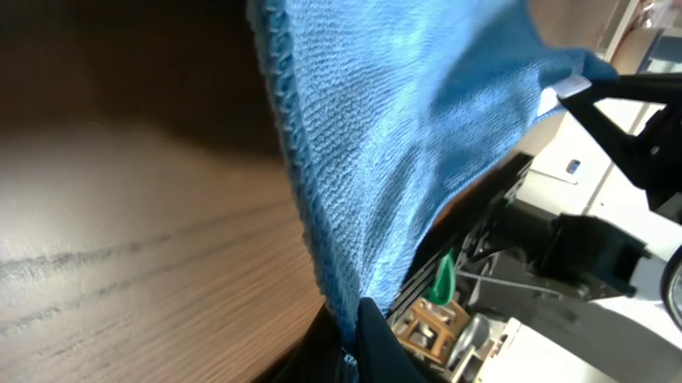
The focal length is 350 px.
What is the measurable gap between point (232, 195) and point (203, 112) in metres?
0.035

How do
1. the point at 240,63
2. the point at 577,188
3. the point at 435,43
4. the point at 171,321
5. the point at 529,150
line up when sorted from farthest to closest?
the point at 577,188
the point at 529,150
the point at 435,43
the point at 171,321
the point at 240,63

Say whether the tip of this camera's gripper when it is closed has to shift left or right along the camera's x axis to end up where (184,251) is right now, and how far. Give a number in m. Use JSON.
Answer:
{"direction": "left", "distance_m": 0.056}

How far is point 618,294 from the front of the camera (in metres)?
0.348

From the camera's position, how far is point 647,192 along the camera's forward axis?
0.692 feet

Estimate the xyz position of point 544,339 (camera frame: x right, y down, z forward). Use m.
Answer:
(2.250, 1.658, 3.846)

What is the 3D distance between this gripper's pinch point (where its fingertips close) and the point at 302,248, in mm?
91

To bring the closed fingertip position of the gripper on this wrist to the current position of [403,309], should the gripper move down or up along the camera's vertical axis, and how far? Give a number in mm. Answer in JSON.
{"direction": "down", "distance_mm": 75}

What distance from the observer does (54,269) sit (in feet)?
0.302

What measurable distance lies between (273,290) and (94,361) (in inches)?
3.19

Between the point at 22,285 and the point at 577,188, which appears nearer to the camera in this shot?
the point at 22,285

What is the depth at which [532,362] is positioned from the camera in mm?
3776

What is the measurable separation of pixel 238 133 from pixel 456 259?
0.310 metres

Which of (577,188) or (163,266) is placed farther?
(577,188)

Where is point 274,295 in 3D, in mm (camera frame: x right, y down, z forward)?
(-36, 54, 182)

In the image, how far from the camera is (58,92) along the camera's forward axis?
0.077 m

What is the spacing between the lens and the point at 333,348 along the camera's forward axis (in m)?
0.068

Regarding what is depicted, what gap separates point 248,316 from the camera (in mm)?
172

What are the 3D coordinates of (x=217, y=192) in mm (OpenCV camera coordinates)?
(-45, 0, 124)

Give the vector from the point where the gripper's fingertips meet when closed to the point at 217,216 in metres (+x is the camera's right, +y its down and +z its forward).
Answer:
(-0.046, -0.025, 0.034)

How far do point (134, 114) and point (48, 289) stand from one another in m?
0.053

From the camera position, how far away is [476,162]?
0.212m

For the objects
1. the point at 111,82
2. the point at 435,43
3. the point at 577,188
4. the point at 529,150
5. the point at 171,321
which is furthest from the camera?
the point at 577,188

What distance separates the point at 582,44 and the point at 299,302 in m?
0.671

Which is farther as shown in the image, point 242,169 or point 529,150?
point 529,150

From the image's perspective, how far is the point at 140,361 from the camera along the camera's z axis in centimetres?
12.9

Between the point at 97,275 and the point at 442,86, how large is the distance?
192mm
